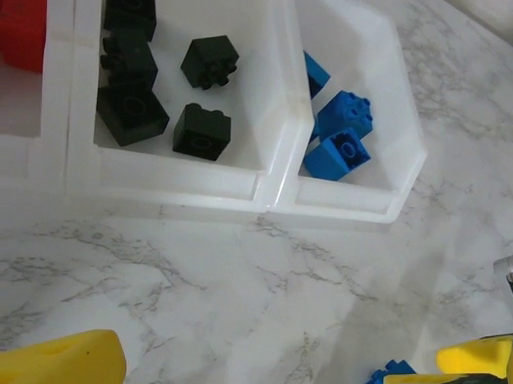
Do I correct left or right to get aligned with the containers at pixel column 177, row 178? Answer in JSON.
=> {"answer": "left"}
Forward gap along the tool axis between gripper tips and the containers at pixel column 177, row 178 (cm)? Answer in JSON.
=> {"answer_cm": 13.9}
